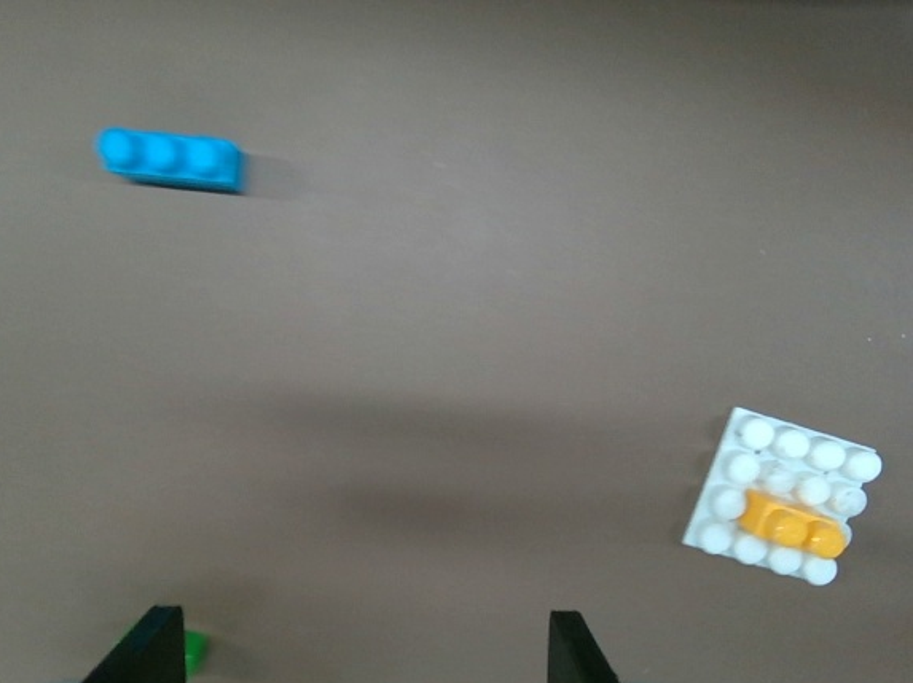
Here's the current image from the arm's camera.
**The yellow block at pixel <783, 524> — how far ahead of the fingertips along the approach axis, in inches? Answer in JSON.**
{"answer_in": 12.5}

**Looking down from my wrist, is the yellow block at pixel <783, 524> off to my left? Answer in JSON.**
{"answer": false}

